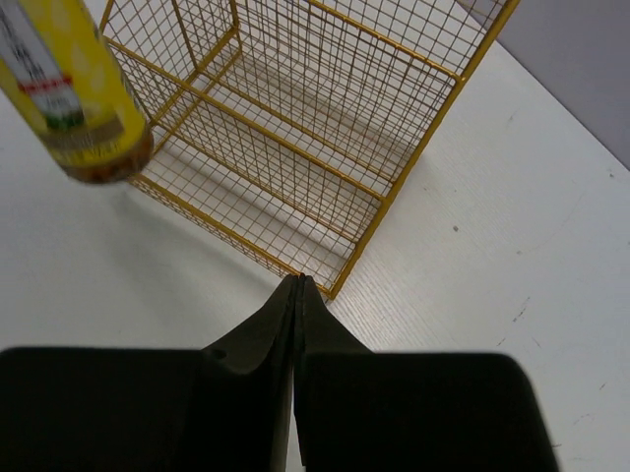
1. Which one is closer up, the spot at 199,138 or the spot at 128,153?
The spot at 128,153.
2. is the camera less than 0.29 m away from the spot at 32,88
Yes.
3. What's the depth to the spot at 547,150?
0.456 m.
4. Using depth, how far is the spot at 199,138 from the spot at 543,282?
0.414 m.
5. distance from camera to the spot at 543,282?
0.415 m.
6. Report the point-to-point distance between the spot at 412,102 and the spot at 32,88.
0.400 m.
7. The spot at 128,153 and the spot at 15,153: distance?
0.363 m.
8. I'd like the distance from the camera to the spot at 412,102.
0.457 m.
